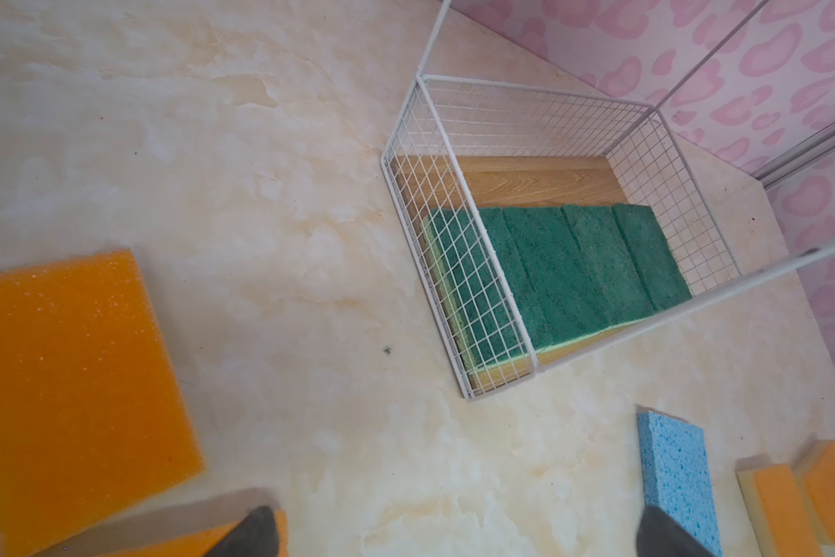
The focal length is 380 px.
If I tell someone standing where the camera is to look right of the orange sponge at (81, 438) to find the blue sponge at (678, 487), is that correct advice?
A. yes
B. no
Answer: A. yes
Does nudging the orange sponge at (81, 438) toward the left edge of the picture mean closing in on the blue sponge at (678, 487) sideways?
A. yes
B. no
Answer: B. no
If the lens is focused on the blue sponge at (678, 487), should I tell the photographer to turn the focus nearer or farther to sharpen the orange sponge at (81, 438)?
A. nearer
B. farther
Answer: A. nearer
